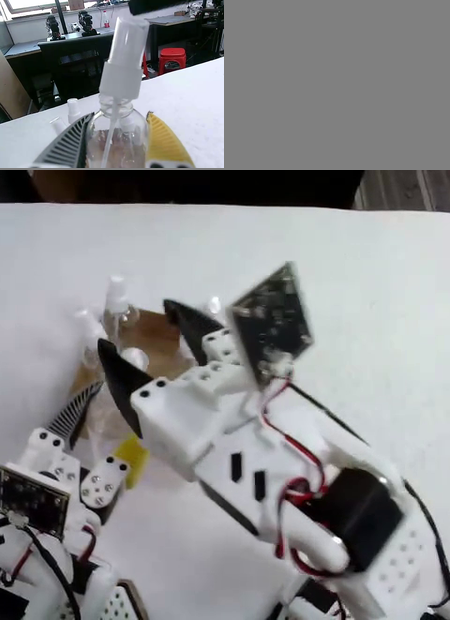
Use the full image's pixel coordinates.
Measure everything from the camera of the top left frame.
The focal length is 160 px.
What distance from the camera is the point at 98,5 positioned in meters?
1.902

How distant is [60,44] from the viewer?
59.8cm

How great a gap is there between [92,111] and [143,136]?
0.961 ft

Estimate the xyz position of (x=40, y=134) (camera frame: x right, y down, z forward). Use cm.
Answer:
(-15.9, 11.9, 36.5)

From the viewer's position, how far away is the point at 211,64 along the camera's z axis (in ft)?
1.890

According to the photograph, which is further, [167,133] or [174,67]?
[174,67]

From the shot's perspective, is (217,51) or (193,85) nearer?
(193,85)

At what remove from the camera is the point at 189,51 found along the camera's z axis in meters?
2.079

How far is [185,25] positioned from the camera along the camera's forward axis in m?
2.002

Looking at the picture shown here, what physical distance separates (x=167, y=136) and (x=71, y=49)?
55.3 cm

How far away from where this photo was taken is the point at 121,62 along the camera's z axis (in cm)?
11.2

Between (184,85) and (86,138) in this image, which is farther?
(184,85)

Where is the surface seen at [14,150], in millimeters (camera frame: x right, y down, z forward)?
(-199, 142, 334)

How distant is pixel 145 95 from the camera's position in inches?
17.76

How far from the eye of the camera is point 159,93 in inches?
17.92

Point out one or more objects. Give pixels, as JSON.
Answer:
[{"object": "clear bottle", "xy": [117, 140]}]

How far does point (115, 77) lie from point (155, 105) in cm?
32.9

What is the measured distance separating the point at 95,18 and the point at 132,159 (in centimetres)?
199.4
